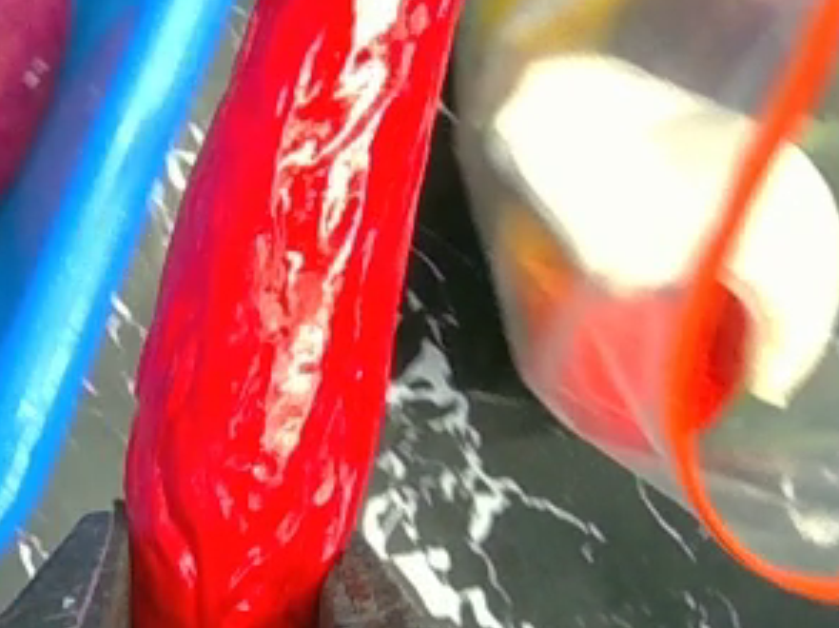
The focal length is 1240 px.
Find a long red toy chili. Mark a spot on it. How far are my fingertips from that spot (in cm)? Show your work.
Where the fingertips would meet: pixel (226, 539), depth ≈ 14.9 cm
Long red toy chili: pixel (286, 258), depth ≈ 12.0 cm
Forward = object depth - fingertip depth = 12.0 - 14.9 = -2.9 cm
Right of the fingertips ≈ 0.6 cm
Down from the fingertips ≈ -3.1 cm
Distance = √(forward² + right² + down²) = √((-2.9)² + 0.6² + (-3.1)²) = 4.3 cm
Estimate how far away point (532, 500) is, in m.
0.432
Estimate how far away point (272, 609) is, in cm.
12.3
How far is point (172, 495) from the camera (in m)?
0.123
